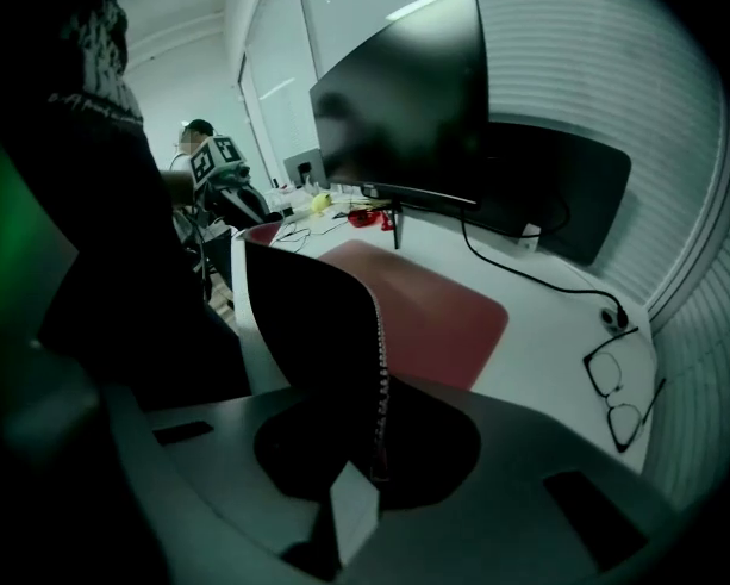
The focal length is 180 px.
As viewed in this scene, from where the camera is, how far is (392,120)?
0.27m

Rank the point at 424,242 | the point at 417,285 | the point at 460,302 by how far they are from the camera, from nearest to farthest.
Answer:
the point at 460,302 < the point at 417,285 < the point at 424,242

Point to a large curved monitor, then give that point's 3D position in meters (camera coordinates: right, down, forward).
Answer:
[403,117], at (0.071, -0.331, 0.250)

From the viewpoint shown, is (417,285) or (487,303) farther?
(417,285)

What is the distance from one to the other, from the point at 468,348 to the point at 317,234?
499 mm

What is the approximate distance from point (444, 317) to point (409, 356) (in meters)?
0.08

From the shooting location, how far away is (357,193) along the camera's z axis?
2.483 ft

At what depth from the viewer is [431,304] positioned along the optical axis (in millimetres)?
274

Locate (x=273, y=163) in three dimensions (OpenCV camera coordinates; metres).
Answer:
(-1.300, -1.786, 2.020)

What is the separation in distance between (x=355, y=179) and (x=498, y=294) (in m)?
0.49

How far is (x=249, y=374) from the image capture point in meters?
0.24

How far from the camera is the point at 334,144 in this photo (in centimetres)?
47.9

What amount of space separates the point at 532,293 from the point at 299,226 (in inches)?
27.02

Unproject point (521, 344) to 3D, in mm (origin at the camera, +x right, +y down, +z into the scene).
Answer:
(213, 75, 195)

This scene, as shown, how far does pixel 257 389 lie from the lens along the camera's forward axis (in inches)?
8.54

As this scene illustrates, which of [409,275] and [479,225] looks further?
[479,225]

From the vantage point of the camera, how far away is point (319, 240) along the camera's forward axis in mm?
497

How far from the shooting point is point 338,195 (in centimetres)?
82.2
